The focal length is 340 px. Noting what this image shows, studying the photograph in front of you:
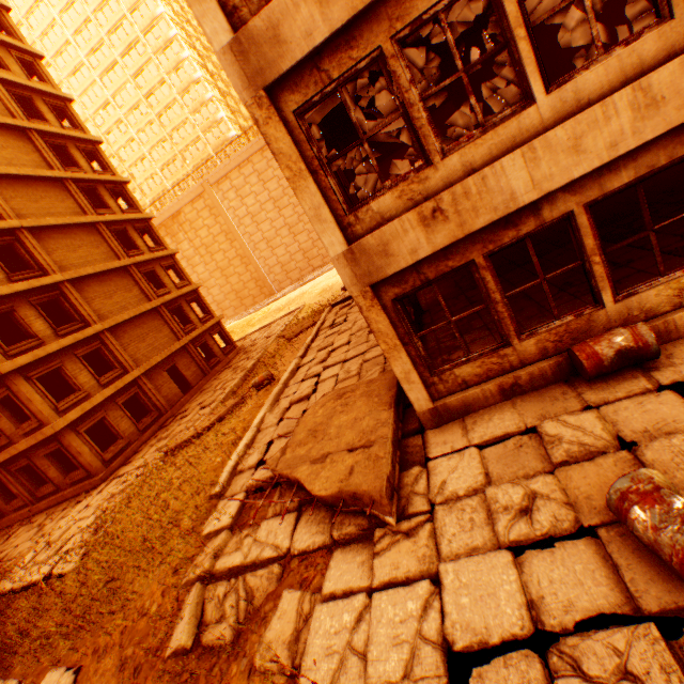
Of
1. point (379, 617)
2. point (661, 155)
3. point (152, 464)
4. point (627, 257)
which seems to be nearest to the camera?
point (379, 617)

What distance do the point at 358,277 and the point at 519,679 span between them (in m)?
4.68

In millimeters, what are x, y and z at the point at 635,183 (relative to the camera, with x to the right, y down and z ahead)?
(3860, -2088, 4500)

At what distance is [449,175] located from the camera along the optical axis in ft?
15.5

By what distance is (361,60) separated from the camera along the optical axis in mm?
4391

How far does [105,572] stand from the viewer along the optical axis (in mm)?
8562

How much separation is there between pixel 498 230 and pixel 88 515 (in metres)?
16.3

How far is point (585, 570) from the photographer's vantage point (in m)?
3.16

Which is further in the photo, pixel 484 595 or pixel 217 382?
pixel 217 382

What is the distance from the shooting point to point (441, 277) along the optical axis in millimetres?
5320

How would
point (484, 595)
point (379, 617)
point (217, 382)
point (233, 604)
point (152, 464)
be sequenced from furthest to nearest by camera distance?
1. point (217, 382)
2. point (152, 464)
3. point (233, 604)
4. point (379, 617)
5. point (484, 595)

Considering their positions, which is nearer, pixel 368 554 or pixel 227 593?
pixel 368 554

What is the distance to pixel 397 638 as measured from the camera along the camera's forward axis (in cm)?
345

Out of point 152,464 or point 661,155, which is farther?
point 152,464

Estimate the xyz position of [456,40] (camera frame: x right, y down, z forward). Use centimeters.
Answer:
(263, -692, 784)

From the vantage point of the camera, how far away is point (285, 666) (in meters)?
3.29

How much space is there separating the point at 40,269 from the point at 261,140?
120 ft

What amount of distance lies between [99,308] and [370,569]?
21.5 m

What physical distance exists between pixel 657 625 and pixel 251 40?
7196 millimetres

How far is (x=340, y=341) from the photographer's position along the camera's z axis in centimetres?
1378

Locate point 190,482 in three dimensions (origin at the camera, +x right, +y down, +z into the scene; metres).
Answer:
(-3.83, 3.56, 8.66)

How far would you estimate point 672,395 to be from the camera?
167 inches

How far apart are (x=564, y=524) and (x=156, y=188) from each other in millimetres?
71521
